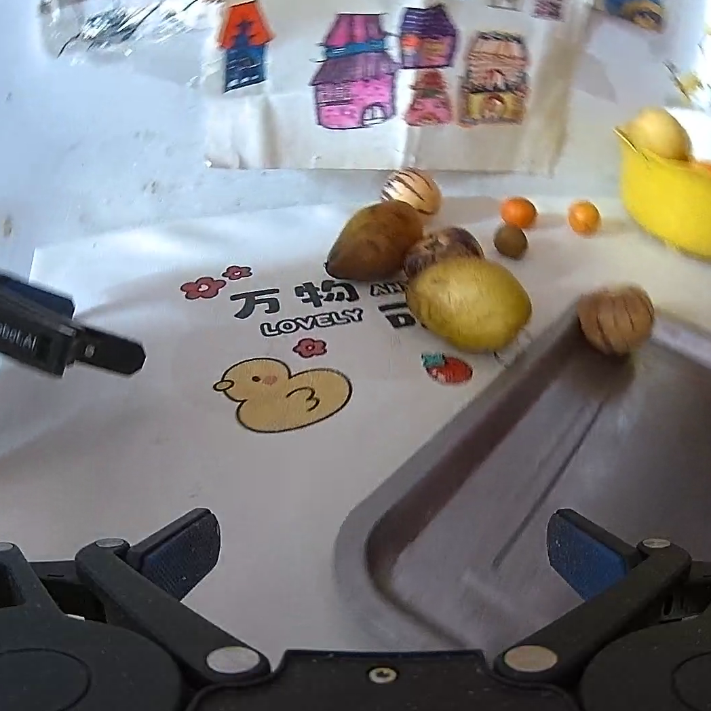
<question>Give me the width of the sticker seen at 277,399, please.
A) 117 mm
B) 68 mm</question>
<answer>B)</answer>
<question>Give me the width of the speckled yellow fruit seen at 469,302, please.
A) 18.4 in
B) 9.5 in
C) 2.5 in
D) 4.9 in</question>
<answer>C)</answer>
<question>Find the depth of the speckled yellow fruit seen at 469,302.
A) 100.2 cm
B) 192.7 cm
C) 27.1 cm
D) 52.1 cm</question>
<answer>C)</answer>
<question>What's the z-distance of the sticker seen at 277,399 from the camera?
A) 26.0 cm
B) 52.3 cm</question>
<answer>A)</answer>
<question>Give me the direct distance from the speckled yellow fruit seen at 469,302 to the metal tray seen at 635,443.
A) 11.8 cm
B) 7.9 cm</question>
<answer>A)</answer>
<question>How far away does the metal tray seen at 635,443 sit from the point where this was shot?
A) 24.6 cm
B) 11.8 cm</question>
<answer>A)</answer>
